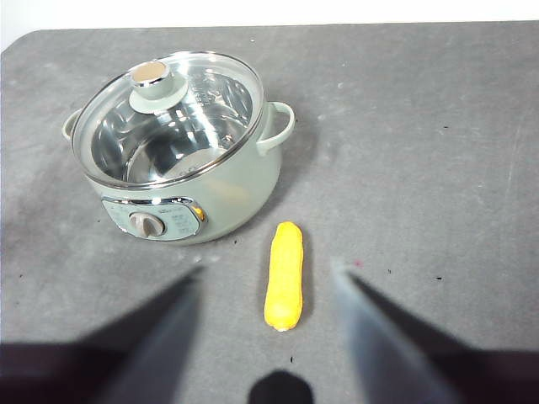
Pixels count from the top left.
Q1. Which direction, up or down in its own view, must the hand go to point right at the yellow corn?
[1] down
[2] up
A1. [1]

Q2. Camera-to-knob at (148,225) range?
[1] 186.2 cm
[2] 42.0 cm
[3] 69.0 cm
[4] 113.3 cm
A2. [2]

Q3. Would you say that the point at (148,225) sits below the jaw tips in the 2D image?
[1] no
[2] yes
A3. [1]

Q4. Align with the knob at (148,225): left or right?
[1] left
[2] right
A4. [1]

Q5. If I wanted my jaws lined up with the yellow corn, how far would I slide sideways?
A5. 0.7 cm right.

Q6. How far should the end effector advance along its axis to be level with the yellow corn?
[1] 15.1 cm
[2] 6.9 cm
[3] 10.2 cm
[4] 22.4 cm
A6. [4]

